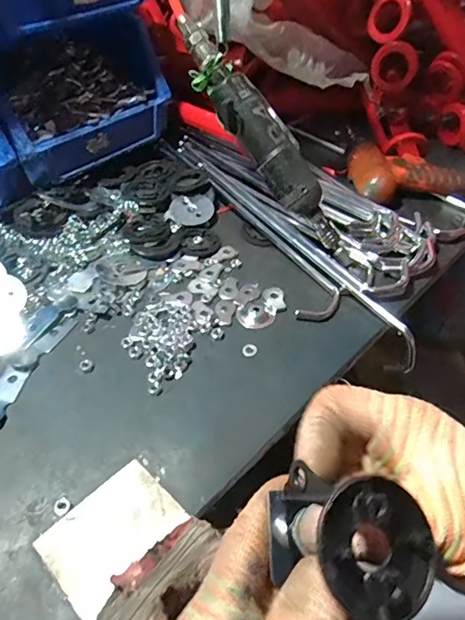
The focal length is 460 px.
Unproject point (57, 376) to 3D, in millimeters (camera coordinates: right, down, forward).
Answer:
(-135, 51, 358)

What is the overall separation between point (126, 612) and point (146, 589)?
13 mm

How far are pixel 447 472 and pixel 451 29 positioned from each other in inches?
23.51

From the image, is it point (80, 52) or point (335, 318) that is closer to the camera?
point (335, 318)

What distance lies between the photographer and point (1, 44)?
400mm

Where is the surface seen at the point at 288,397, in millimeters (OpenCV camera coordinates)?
(43, 67, 355)

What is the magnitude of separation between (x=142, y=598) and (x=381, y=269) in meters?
0.341

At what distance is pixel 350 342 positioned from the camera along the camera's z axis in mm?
390

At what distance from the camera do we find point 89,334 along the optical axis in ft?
1.274

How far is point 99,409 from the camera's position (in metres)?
0.339

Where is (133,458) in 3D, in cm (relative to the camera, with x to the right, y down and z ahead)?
(-6.6, 10.0, 31.1)

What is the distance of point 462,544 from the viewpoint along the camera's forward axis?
17.4 cm

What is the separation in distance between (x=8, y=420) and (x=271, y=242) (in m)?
0.285

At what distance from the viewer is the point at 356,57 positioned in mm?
600

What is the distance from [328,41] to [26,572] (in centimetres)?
61.8

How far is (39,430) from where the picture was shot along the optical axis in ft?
1.075

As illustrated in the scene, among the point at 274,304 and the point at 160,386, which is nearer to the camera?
the point at 160,386

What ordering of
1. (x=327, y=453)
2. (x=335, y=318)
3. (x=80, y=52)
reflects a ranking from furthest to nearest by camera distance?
1. (x=80, y=52)
2. (x=335, y=318)
3. (x=327, y=453)

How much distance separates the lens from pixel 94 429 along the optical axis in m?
0.328

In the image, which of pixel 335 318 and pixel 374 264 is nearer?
pixel 335 318

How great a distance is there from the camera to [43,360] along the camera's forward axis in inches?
14.45

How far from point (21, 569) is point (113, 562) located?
0.052 m

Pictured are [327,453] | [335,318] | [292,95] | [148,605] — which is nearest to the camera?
[327,453]
